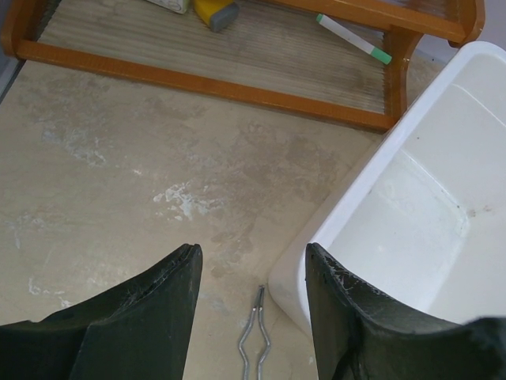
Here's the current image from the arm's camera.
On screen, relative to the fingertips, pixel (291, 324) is lower.
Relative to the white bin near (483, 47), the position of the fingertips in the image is lower.
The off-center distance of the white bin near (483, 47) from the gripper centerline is 0.213 metres to the right.
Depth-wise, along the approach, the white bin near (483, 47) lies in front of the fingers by 0.238 metres.
